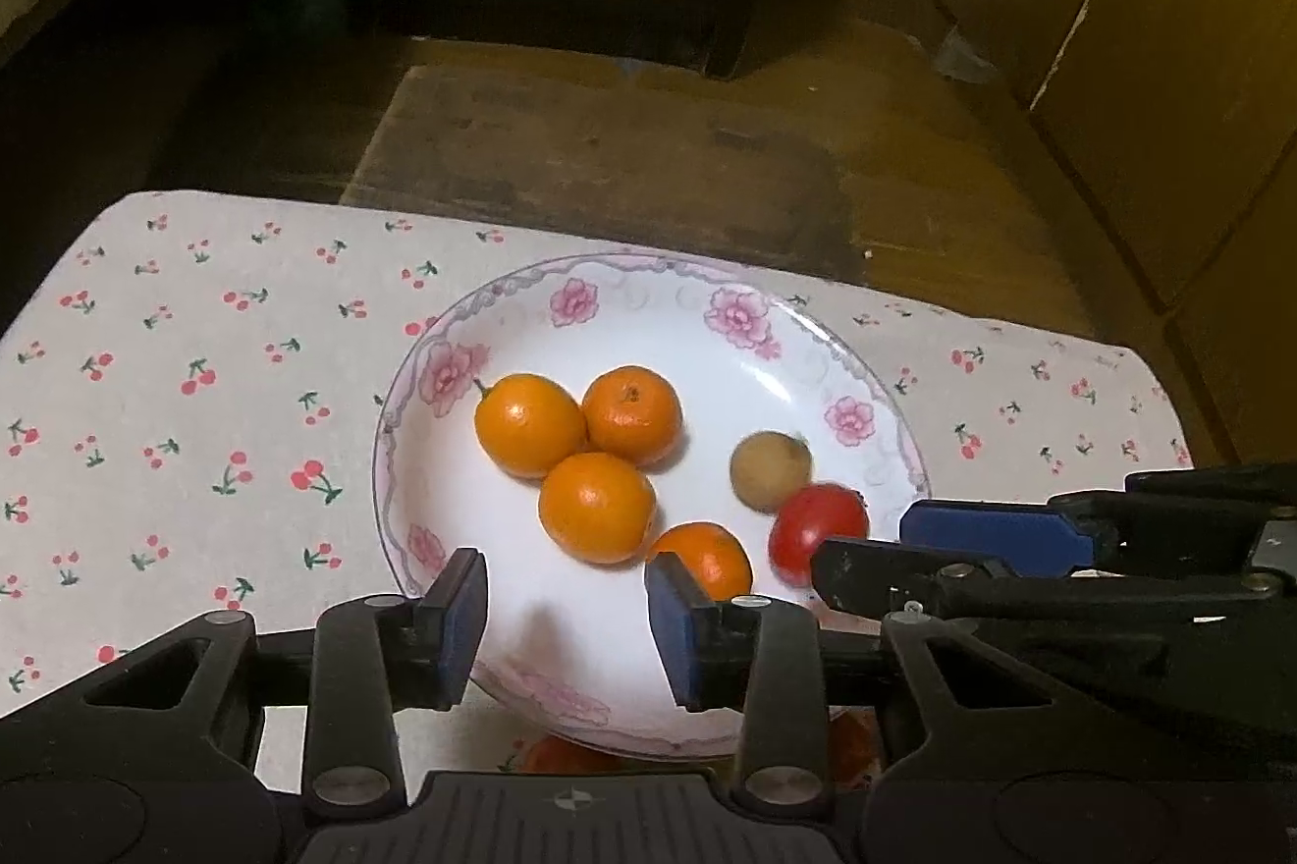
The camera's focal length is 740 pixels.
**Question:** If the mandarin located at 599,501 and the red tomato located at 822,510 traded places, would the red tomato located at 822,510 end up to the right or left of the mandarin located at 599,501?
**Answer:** left

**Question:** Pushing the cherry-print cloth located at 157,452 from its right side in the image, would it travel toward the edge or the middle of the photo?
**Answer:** the edge

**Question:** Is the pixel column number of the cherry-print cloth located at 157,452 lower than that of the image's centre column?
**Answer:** yes

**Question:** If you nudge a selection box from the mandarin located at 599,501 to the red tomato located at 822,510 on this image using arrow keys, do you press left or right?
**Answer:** right

